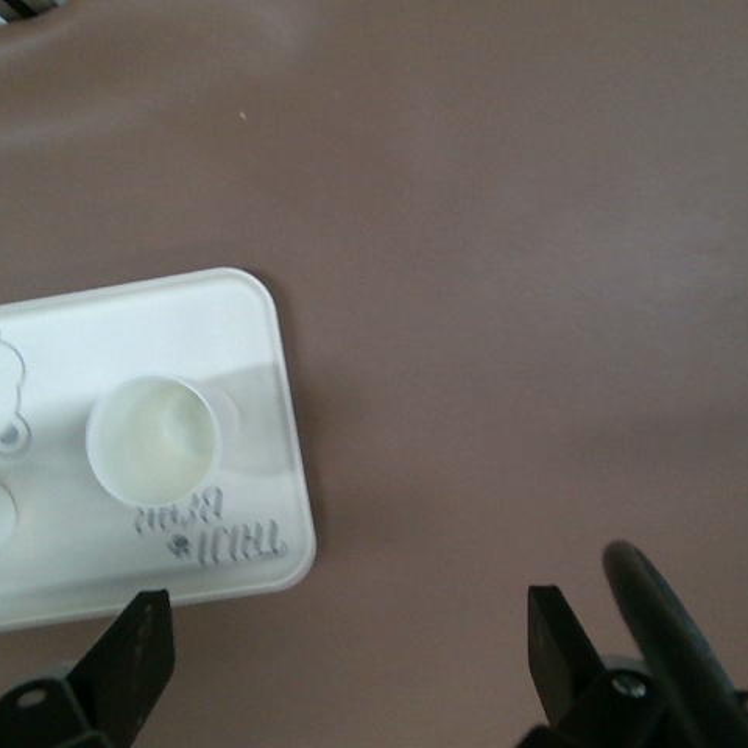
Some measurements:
1. In this image, is the cup at x=161, y=432 narrower than 4.8 inches? Format: JSON
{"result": true}
2. how far apart the cup at x=161, y=432 and the tray at x=81, y=552
Measure in inches. Format: JSON
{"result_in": 4.1}
3. How far is the tray at x=81, y=552 from me, looking through this camera (inches)? Format: JSON
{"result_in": 16.6}
